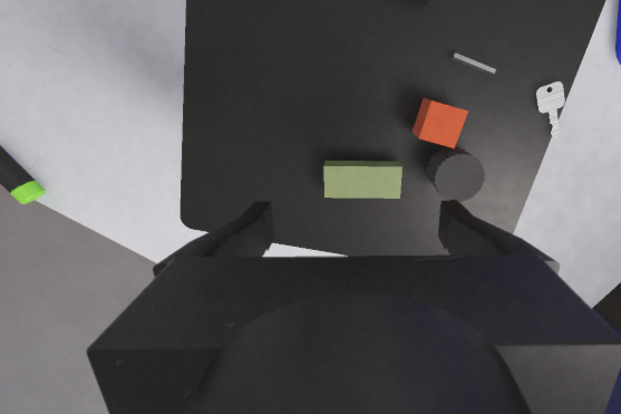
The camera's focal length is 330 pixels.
[INFO] point (417, 252) offset from fingertips along pointing direction: 3 inches
[INFO] the block seen at (362, 179) offset from fingertips along pointing direction: 3 inches
[INFO] the driver bit seen at (474, 63) offset from fingertips along pointing direction: 3 inches
[INFO] the key seen at (550, 103) offset from fingertips along pointing direction: 3 inches
[INFO] planar gripper move to the cube seen at (439, 123): right 2 inches and up 2 inches
